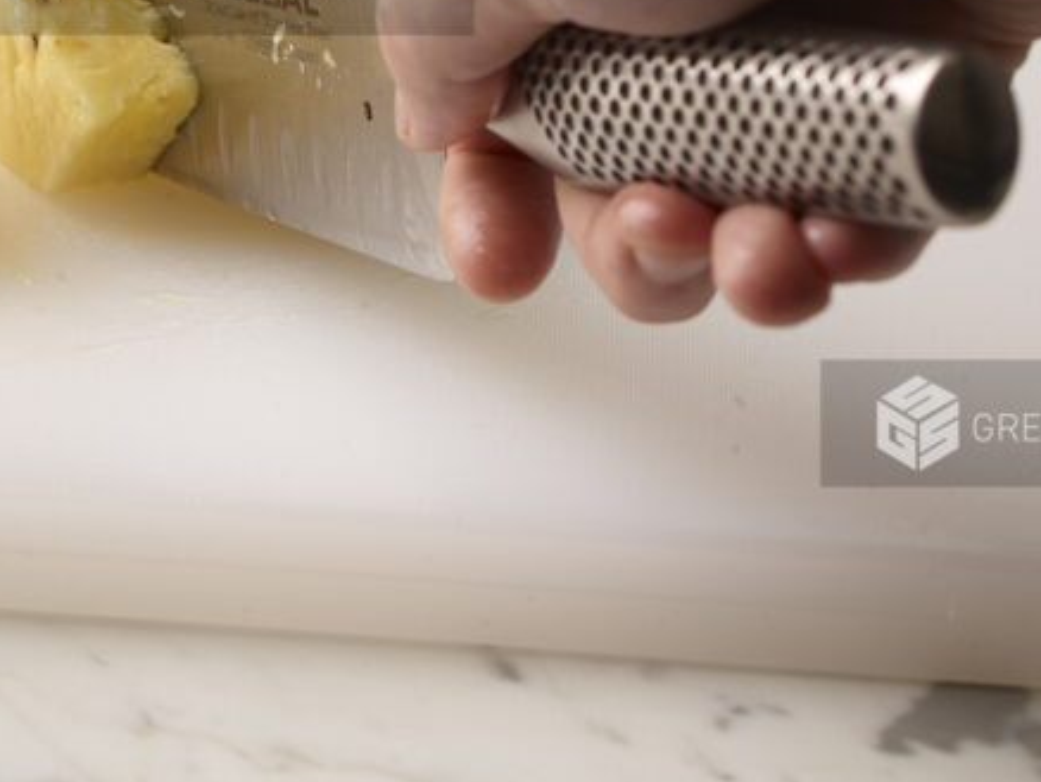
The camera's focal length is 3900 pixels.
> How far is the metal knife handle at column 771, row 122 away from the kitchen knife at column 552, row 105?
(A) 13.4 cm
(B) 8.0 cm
B
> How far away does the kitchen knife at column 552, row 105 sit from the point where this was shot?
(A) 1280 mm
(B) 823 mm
B
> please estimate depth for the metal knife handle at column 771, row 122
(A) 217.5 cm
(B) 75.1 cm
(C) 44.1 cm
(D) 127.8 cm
B
